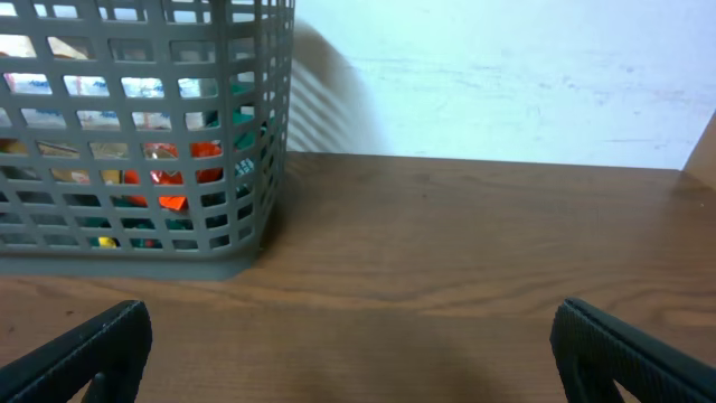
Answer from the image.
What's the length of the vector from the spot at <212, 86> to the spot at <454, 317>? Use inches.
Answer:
10.7
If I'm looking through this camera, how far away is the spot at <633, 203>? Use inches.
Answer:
20.5
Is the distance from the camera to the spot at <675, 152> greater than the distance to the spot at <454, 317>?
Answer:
Yep.
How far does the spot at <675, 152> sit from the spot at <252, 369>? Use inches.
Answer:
29.0
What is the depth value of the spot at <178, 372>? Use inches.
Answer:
10.5
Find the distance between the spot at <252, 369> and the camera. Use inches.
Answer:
10.7
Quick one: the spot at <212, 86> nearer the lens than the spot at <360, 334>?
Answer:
Yep.
